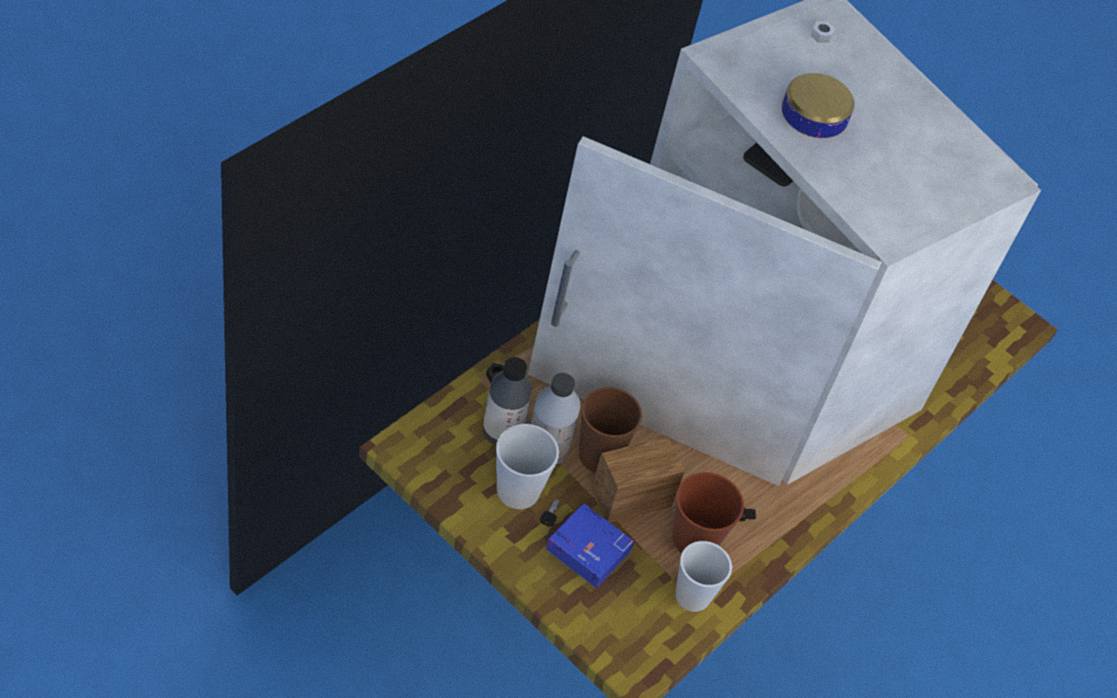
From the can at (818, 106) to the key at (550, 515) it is 2 ft.
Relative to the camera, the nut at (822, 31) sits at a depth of 7 ft.
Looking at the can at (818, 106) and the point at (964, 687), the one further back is the point at (964, 687).
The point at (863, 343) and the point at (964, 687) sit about 4 ft from each other.
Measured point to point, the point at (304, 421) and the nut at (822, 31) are 3 ft apart.
